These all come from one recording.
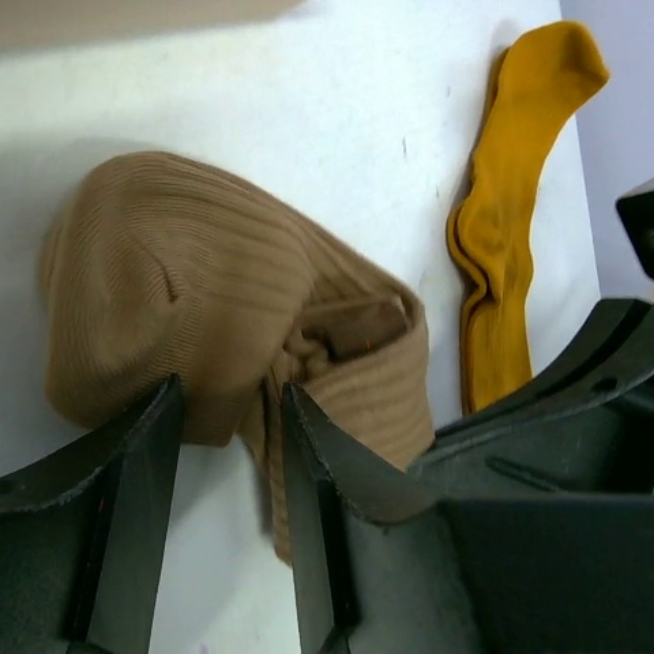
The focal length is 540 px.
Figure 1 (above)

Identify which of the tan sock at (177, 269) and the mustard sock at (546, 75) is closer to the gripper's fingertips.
tan sock
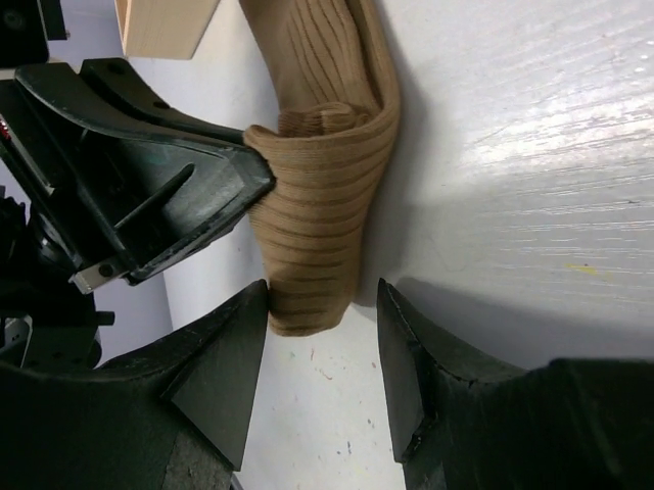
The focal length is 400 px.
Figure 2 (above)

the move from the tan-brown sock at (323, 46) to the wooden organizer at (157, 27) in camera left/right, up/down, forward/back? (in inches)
left 5.0, then up 3.3, then forward 5.6
